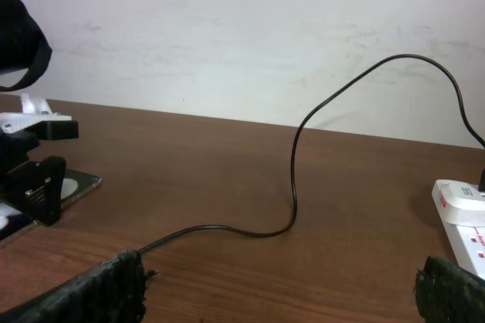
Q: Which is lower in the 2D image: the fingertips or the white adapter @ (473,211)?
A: the fingertips
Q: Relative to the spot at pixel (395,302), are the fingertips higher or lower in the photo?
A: higher
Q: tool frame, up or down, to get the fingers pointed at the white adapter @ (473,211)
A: down
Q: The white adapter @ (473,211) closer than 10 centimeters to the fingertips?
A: no
